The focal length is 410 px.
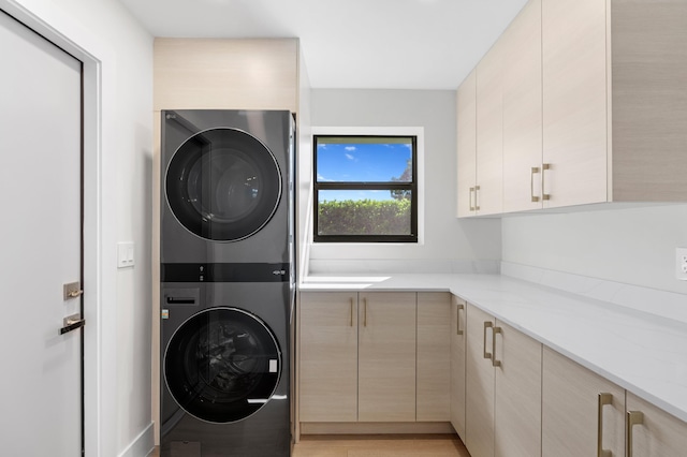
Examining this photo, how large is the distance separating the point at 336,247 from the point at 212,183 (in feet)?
4.16

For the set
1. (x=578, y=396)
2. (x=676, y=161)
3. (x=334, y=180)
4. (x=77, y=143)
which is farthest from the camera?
(x=334, y=180)

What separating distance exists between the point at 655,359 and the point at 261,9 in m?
2.09

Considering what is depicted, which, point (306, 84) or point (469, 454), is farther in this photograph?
point (306, 84)

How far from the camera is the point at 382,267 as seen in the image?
305 cm

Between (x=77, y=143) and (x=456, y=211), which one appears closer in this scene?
(x=77, y=143)

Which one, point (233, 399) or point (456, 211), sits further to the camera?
point (456, 211)

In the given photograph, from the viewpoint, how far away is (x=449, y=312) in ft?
7.50

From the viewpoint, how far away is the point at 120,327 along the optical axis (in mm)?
1947

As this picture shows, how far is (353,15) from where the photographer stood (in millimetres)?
2039

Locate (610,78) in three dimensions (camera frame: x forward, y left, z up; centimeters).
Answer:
(132, -86, 49)

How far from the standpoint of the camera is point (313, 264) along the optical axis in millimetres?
3041

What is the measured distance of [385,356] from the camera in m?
2.28

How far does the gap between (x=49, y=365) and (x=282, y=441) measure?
1102 mm

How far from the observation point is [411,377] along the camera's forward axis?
2.28m

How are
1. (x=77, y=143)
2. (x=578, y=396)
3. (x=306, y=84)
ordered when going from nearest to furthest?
1. (x=578, y=396)
2. (x=77, y=143)
3. (x=306, y=84)

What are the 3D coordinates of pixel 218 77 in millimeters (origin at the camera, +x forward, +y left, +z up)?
(2291, 702, 846)

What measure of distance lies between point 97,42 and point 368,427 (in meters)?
2.36

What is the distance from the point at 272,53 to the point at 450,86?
138cm

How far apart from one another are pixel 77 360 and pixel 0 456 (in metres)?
0.43

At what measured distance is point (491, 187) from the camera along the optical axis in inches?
93.3

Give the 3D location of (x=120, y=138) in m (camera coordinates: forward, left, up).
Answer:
(1.94, 1.06, 0.43)

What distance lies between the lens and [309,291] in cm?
226
